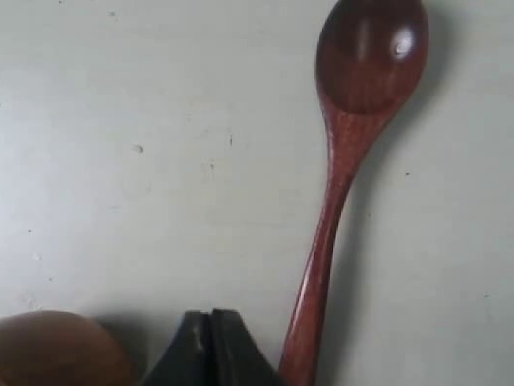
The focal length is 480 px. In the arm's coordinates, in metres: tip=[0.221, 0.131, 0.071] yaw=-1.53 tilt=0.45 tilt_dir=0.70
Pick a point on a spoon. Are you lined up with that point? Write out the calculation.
Spoon: at (371, 51)
Spot straight below the gripper: (266, 294)
Error right in the image: about 0.039 m
Error up in the image: about 0.093 m
Image right, in the arm's axes = (cos(yaw), sin(yaw)) = (cos(-1.53), sin(-1.53)) = (0.041, -0.999)
Image up, in the arm's axes = (-sin(yaw), cos(yaw)) = (0.999, 0.041)
Move = error right * image right + error up * image up = 0.039 * (0.041, -0.999) + 0.093 * (0.999, 0.041) = (0.095, -0.035) m
Goal = tip + move = (0.221, 0.131) + (0.095, -0.035) = (0.316, 0.096) m
Length of the move = sqrt(0.095^2 + (-0.035)^2) = 0.101 m
Lined up (within 0.02 m)? 0.101 >= 0.02, so no
